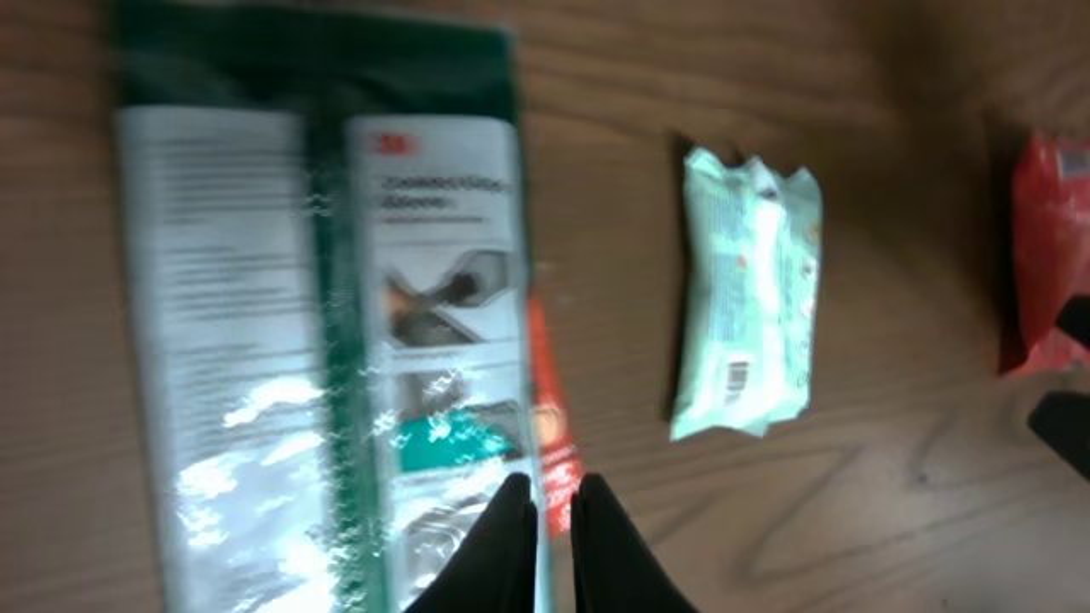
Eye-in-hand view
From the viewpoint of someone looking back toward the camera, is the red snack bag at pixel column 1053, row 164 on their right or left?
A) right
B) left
B)
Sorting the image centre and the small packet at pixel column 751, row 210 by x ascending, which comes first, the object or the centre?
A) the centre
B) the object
A)
